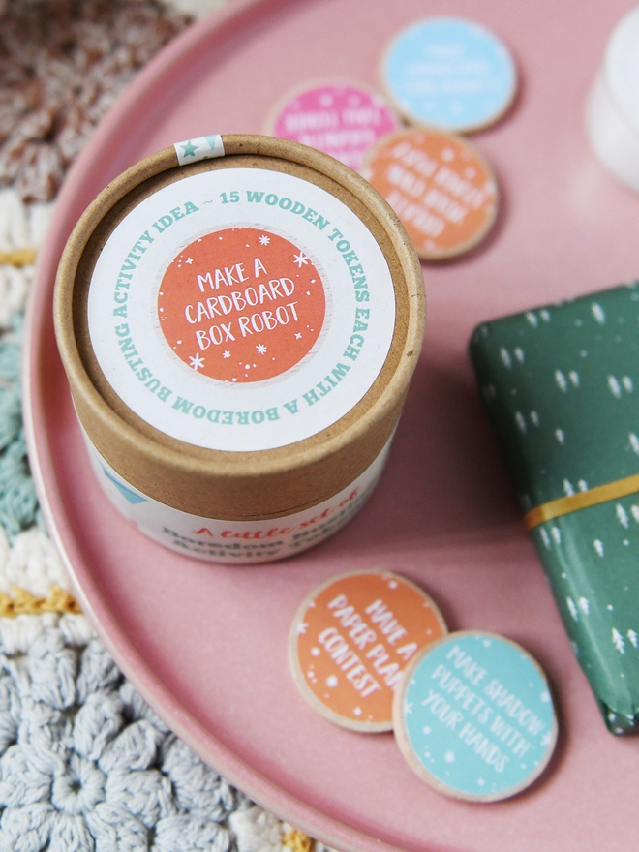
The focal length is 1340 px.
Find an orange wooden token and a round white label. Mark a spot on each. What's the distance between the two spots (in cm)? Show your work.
Orange wooden token: at (359, 645), depth ≈ 29.4 cm
Round white label: at (242, 311), depth ≈ 25.9 cm
Offset across the image ≈ 7.4 cm
Depth offset = 29.4 − 25.9 = 3.5 cm
Distance = √(offset across the image² + depth offset²) = √(7.4² + 3.5²) = 8.2 cm
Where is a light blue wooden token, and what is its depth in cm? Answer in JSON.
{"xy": [474, 716], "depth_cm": 28.8}
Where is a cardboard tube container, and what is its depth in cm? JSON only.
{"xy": [240, 344], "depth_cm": 25.8}
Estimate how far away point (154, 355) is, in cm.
25.6
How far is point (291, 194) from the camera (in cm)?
26.9
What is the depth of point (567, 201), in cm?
34.0
